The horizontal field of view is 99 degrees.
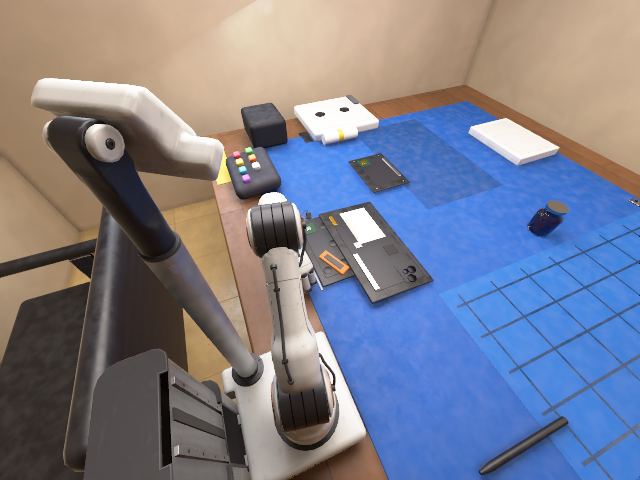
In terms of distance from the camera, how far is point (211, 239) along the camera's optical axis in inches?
87.82

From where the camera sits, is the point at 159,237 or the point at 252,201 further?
the point at 252,201

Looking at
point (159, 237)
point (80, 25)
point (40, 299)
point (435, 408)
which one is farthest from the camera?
point (80, 25)

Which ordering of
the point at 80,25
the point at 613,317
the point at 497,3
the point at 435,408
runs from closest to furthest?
the point at 435,408 < the point at 613,317 < the point at 80,25 < the point at 497,3

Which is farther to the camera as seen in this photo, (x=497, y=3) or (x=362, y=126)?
(x=497, y=3)

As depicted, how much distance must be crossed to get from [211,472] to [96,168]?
488 mm

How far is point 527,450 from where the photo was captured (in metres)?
0.735

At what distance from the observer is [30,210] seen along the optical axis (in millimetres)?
1835

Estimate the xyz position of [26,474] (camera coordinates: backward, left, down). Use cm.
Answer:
(-91.0, 96.9, 77.5)

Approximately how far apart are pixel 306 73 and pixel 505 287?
6.405ft

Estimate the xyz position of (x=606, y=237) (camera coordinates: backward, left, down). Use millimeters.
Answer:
(-1213, -1261, -11)

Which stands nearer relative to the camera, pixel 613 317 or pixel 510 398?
pixel 510 398

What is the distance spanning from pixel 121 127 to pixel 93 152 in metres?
0.039

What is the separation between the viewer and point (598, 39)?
1.730m

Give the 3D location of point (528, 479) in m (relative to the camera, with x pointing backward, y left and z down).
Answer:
(-0.697, -0.527, 0.606)

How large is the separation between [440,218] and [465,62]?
2.132 metres

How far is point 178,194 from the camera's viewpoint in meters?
2.392

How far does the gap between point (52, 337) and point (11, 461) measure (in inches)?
17.46

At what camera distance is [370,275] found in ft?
3.461

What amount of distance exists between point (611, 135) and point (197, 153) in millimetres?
2609

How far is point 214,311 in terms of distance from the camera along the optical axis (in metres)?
0.484

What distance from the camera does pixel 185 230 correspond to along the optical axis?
2298 millimetres

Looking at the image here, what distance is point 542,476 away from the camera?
0.700 meters
